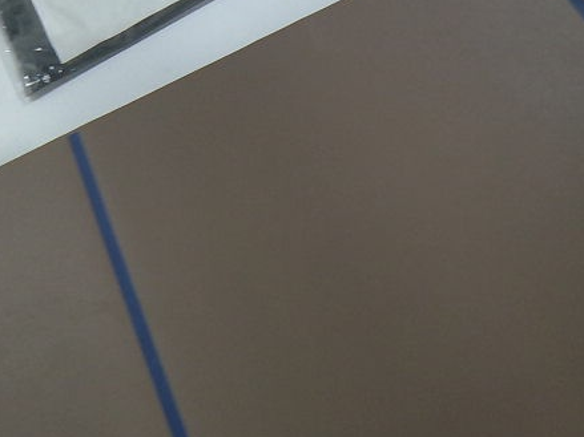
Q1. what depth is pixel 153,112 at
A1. 0.504 metres

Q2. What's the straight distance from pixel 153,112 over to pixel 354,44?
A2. 0.169 metres

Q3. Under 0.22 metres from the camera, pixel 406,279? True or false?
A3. false

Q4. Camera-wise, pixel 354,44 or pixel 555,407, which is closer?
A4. pixel 555,407

